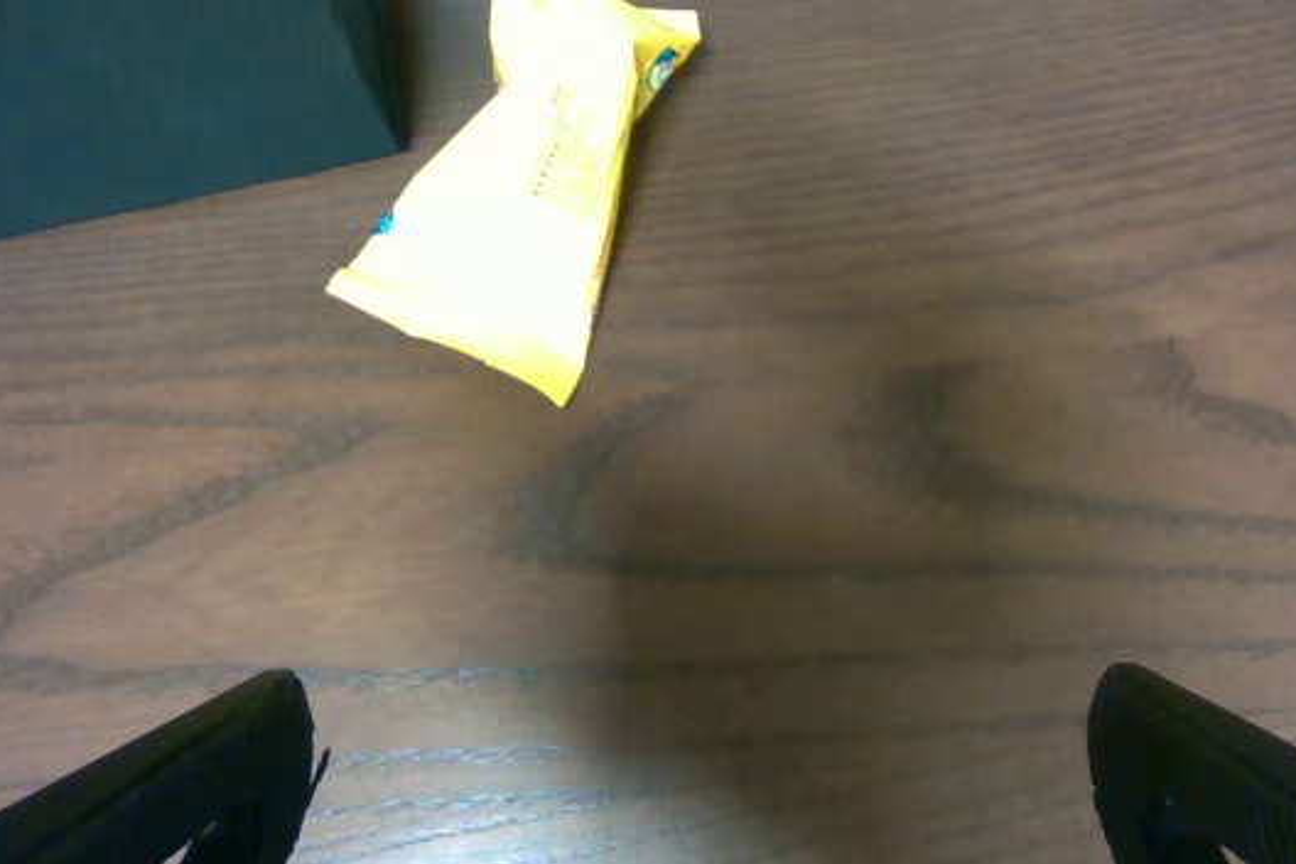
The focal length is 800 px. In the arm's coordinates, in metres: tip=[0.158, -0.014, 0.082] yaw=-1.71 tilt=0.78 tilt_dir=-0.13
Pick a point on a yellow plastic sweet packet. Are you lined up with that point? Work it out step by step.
Yellow plastic sweet packet: at (479, 268)
Spot straight below the gripper: (690, 733)
Error right in the picture: about -0.054 m
Error up in the picture: about 0.112 m
Picture right, in the arm's axes = (cos(yaw), sin(yaw)) = (cos(-1.71), sin(-1.71)) = (-0.139, -0.990)
Picture up, in the arm's axes = (-sin(yaw), cos(yaw)) = (0.990, -0.139)
Move = error right * picture right + error up * picture up = -0.054 * (-0.139, -0.990) + 0.112 * (0.990, -0.139) = (0.118, 0.038) m
Goal = tip + move = (0.158, -0.014) + (0.118, 0.038) = (0.276, 0.024) m
Distance to move = sqrt(0.118^2 + 0.038^2) = 0.124 m
Lined up (within 0.02 m)? 0.124 >= 0.02, so no
